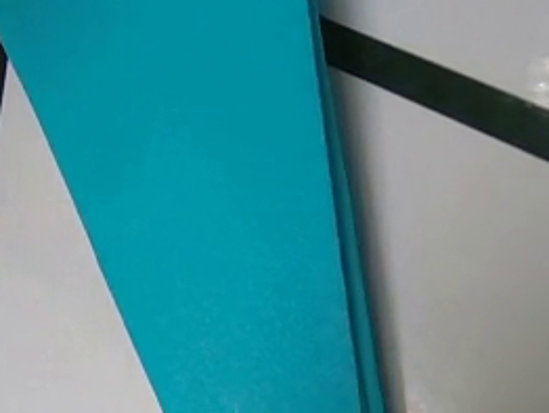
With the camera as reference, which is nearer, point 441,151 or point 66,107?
point 441,151

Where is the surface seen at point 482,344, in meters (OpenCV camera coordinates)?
(0.019, 0.013, 0.076)

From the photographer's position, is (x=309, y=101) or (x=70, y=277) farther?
(x=70, y=277)

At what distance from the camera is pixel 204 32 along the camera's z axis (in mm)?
95

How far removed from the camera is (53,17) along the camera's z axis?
11.2 centimetres

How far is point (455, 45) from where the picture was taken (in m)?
0.076

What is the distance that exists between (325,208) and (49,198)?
0.047 meters

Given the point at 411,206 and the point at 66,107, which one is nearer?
the point at 411,206

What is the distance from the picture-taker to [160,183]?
0.334 ft

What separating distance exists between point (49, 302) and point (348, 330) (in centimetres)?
5.2

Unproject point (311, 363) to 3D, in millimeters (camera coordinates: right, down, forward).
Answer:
(4, 17, 89)

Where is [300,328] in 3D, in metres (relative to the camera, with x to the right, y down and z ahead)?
(0.003, 0.013, 0.089)

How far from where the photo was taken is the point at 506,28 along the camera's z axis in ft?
0.240

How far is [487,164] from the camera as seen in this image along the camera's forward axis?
7.5 centimetres

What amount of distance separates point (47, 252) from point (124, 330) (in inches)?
0.72

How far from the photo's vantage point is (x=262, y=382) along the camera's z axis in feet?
0.308

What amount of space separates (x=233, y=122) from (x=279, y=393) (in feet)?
0.100

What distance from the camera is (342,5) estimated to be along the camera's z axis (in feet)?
0.275

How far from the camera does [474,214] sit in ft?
0.249

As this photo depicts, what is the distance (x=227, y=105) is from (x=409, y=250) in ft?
0.090
